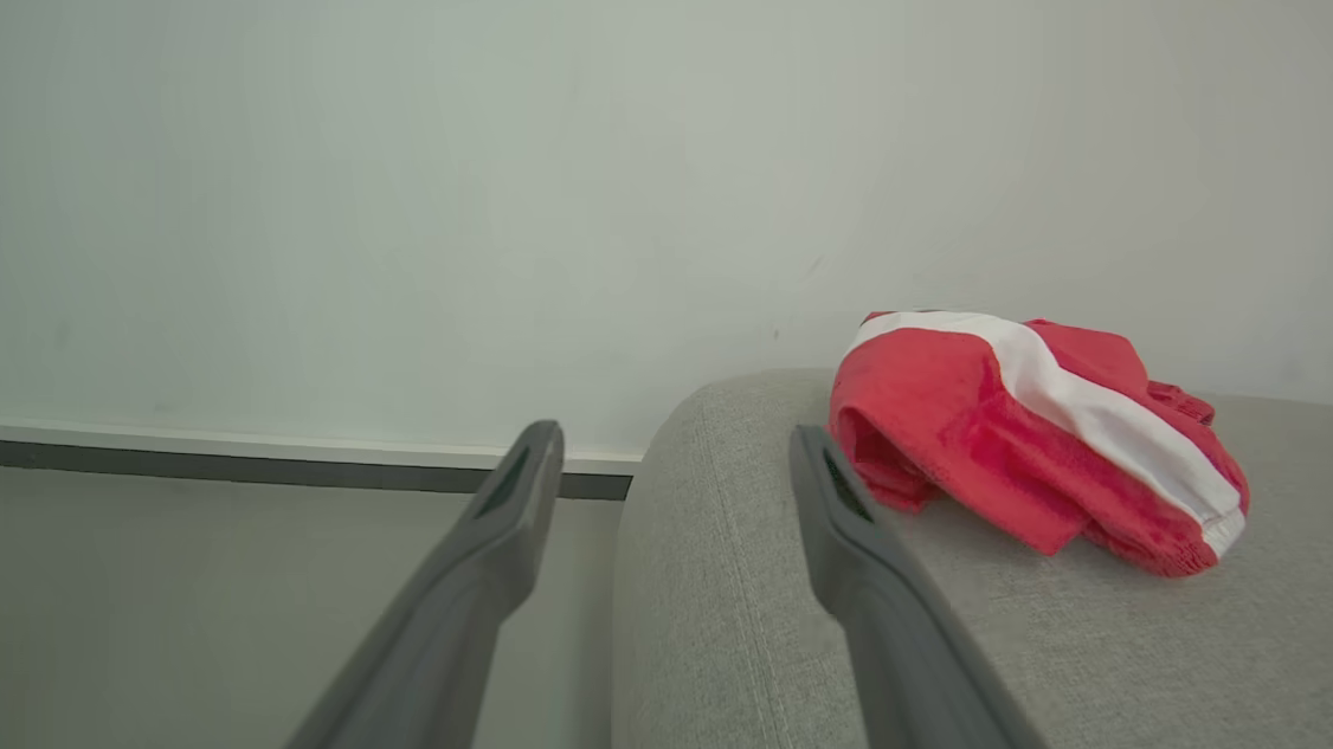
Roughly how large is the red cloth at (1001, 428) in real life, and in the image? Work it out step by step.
True size ≈ 16.8 cm
Opposite edges: (833, 396), (1243, 475)
Apparent size = sqrt((1243 - 833)^2 + (475 - 396)^2) = 418 px
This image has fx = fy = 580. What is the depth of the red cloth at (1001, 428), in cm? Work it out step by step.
Distance from the camera = focal length * true size / apparent size = 580 * 16.8 / 418 = 23.3 cm
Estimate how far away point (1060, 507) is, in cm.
23.4
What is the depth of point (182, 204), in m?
0.528
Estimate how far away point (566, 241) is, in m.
0.584
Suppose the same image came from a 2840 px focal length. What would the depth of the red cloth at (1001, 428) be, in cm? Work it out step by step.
Distance from the camera = focal length * true size / apparent size = 2840 * 16.8 / 418 = 114.1 cm
